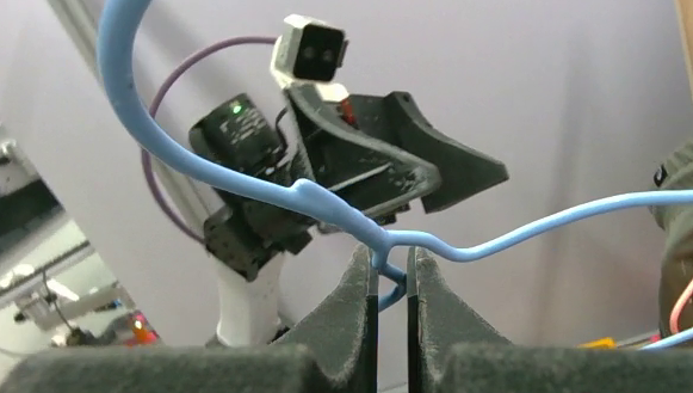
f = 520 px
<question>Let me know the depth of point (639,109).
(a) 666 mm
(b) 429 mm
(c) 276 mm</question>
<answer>(a)</answer>
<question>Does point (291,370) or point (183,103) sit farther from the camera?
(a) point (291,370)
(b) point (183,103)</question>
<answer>(b)</answer>
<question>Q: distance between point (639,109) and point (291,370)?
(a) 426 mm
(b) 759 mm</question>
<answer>(b)</answer>
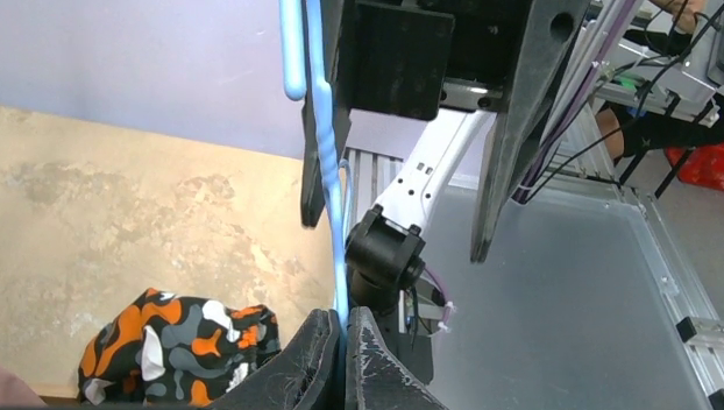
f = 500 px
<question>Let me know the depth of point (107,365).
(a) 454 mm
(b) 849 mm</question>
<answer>(a)</answer>
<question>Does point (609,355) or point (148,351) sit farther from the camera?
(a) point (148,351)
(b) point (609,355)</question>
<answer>(b)</answer>
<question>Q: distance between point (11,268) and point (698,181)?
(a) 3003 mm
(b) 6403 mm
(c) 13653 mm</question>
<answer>(a)</answer>
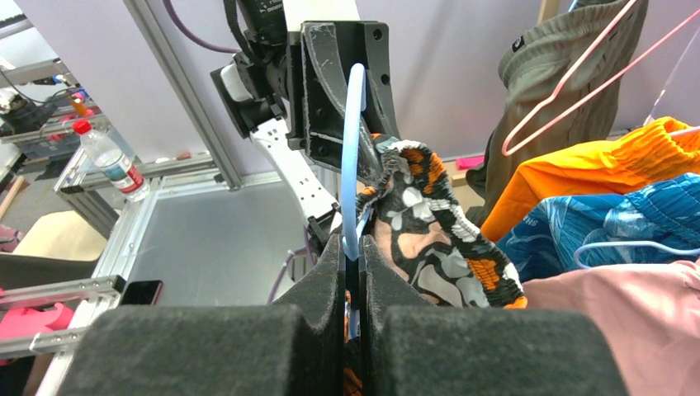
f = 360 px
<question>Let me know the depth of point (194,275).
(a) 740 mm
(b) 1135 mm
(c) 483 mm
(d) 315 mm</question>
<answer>(a)</answer>
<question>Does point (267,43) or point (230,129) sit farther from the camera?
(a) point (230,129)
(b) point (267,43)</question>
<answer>(a)</answer>
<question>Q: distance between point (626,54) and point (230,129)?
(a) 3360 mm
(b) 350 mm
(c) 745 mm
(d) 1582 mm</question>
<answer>(c)</answer>
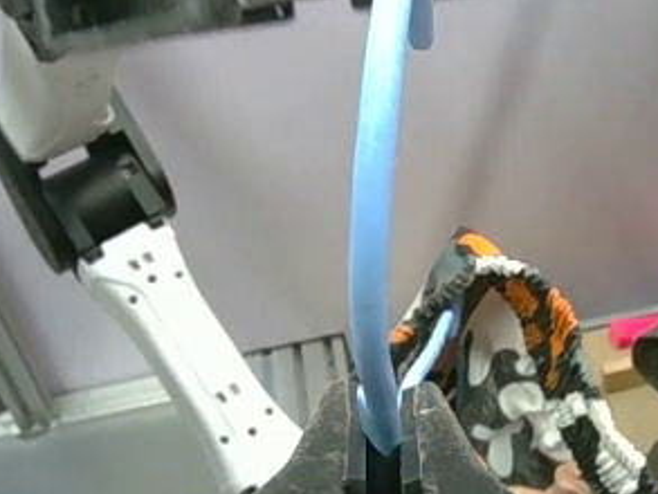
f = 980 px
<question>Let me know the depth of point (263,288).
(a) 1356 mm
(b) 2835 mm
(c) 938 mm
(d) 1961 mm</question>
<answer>(c)</answer>
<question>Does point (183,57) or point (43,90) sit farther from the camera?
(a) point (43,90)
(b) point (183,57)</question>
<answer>(b)</answer>
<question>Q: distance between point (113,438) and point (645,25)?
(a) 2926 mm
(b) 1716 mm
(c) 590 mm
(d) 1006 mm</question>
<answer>(c)</answer>
